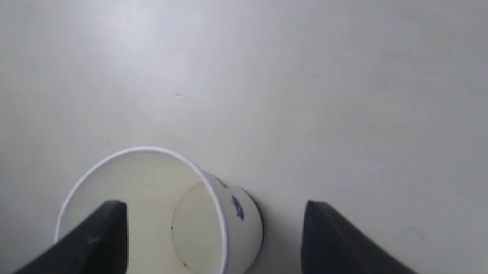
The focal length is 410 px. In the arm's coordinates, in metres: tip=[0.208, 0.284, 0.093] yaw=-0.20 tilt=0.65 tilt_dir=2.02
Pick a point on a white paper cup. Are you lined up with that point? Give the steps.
White paper cup: at (197, 225)
Going straight down, the gripper lands at: (298, 210)
Gap right in the image ≈ -0.056 m
Gap up in the image ≈ -0.010 m
Image right, in the arm's axes = (cos(yaw), sin(yaw)) = (cos(-0.20), sin(-0.20)) = (0.980, -0.199)
Image up, in the arm's axes = (-sin(yaw), cos(yaw)) = (0.199, 0.980)
Move = gap right × image right + gap up × image up = -0.056 × (0.980, -0.199) + (-0.010) × (0.199, 0.980) = (-0.057, 0.001) m
Target = tip + move = (0.208, 0.284) + (-0.057, 0.001) = (0.151, 0.285) m
Length of the move = √((-0.057)² + 0.001²) = 0.057 m
Lined up (within 0.02 m)? 0.057 ≥ 0.02, so no
